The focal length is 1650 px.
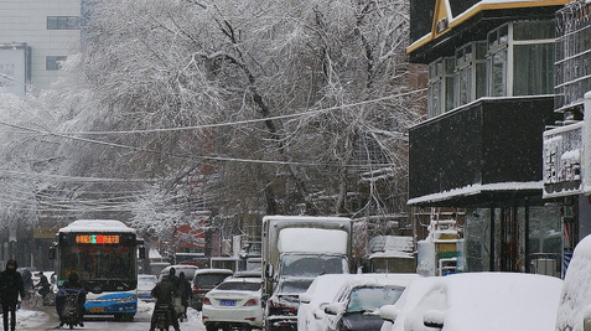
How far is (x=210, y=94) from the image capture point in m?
52.1

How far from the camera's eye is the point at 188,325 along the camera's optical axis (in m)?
48.0

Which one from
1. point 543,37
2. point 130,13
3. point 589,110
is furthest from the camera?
point 130,13

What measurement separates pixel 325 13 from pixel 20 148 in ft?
93.3

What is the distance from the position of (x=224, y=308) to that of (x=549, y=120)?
1263cm

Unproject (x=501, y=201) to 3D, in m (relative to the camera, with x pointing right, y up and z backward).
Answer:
(4.47, -0.78, -36.07)

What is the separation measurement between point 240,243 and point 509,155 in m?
45.3

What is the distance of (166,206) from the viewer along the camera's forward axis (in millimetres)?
63429

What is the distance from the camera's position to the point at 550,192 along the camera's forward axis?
29.8 metres

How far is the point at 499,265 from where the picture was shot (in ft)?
129

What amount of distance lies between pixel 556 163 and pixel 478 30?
629cm

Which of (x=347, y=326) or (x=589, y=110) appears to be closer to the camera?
(x=347, y=326)

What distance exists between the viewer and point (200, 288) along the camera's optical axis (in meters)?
60.4

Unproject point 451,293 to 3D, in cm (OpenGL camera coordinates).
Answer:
(162, -133, -1722)

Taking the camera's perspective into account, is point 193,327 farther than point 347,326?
Yes

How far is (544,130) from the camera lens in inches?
1246

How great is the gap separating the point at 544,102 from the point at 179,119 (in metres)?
21.8

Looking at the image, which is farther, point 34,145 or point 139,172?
point 34,145

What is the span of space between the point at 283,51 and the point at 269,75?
1306 mm

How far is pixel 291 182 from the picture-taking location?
53.5 meters

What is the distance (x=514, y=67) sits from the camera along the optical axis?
1309 inches

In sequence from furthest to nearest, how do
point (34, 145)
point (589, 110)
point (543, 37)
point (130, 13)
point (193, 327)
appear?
point (34, 145) → point (130, 13) → point (193, 327) → point (543, 37) → point (589, 110)

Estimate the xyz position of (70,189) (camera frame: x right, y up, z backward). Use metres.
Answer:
(-10.71, -1.12, -78.31)
